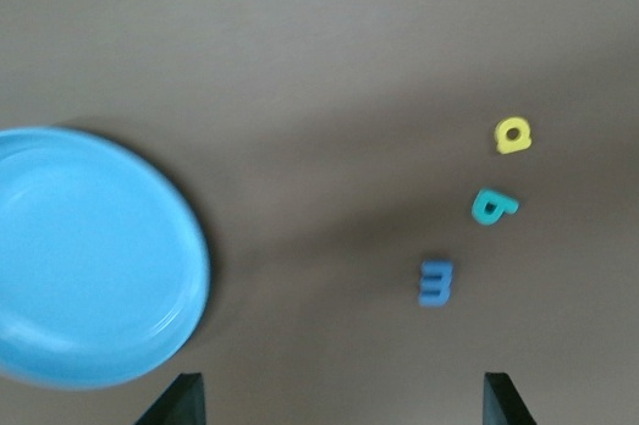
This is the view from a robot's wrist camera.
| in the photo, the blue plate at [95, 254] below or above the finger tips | Above |
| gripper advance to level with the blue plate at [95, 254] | 18 centimetres |
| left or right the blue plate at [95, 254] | Left |
